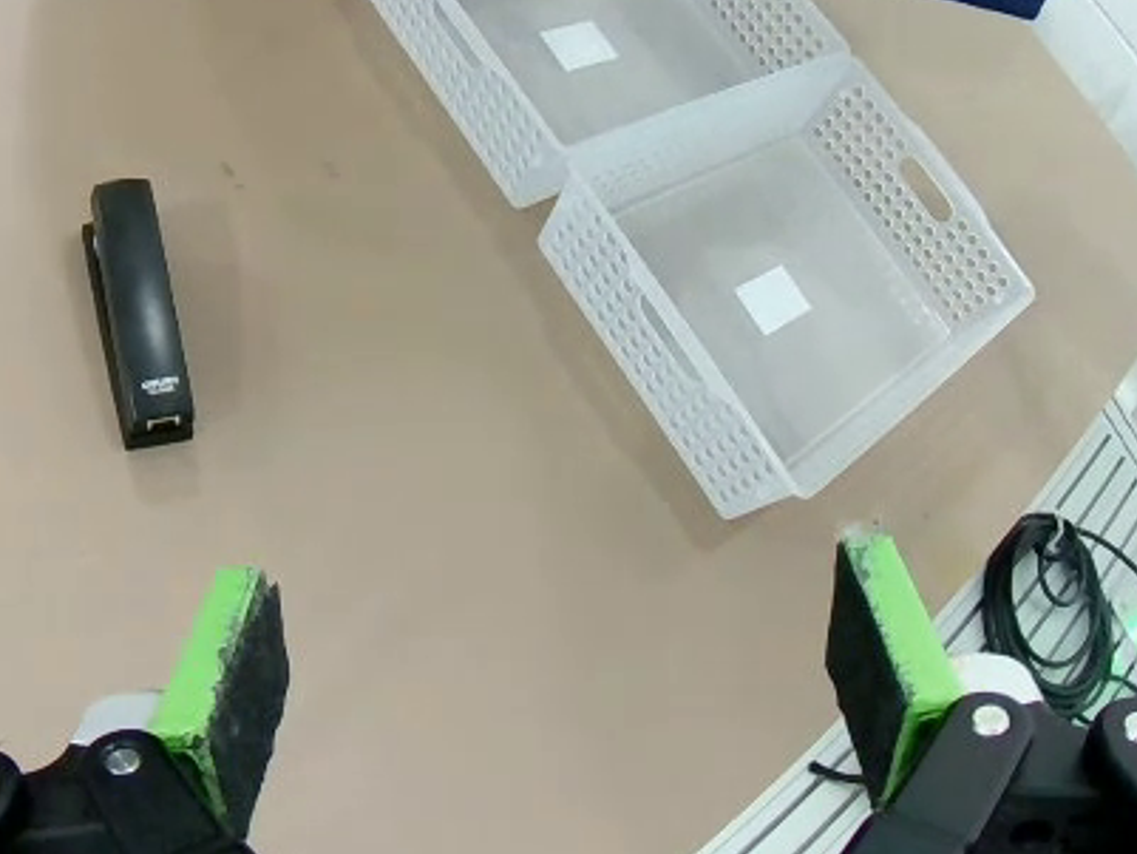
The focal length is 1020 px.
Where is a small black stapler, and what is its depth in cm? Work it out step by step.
Position in the image: (126, 256)
Opposite edges: (111, 181), (161, 440)
Apparent size = √((161 - 111)² + (440 - 181)²) = 264 px
True size ≈ 11.8 cm
Depth = focal length × true size / apparent size = 1020 × 11.8 / 264 = 45.6 cm
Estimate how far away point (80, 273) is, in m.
0.468
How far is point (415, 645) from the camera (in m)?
0.444
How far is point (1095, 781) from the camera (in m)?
0.090
